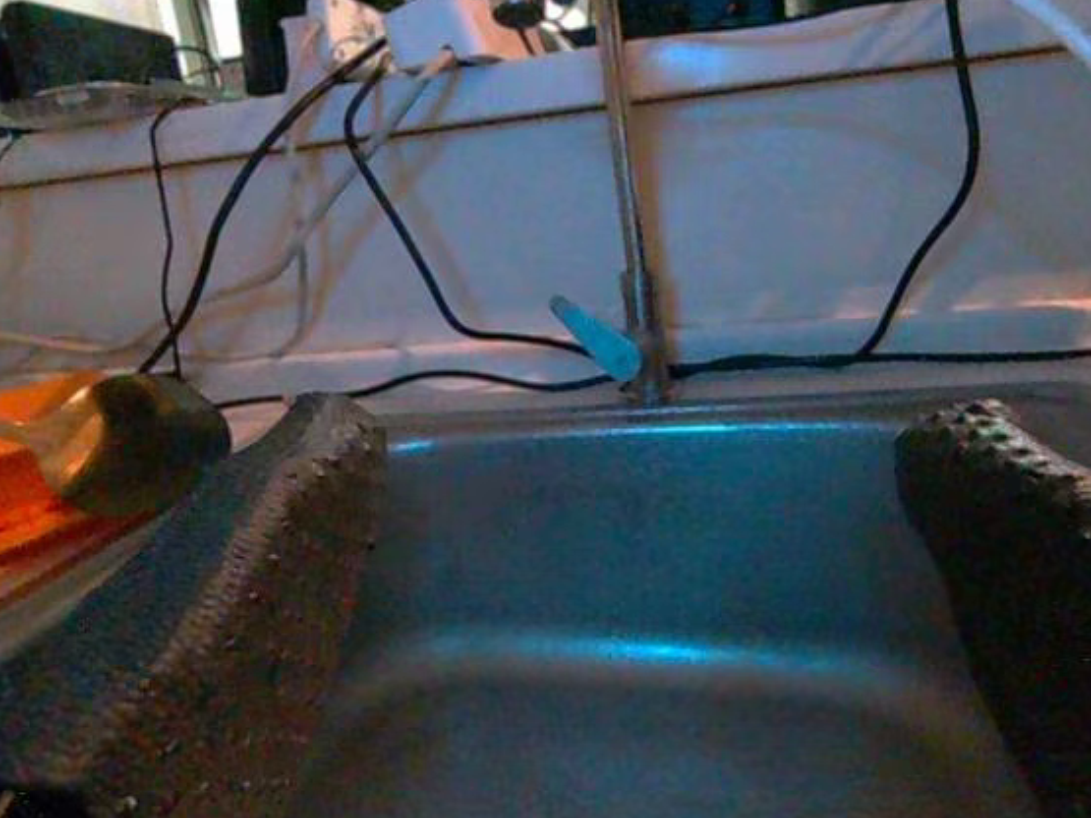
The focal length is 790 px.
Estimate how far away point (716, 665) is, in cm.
50.7
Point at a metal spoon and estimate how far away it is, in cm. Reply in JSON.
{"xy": [130, 441], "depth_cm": 44.7}
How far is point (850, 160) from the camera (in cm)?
51.3
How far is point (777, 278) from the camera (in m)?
0.55
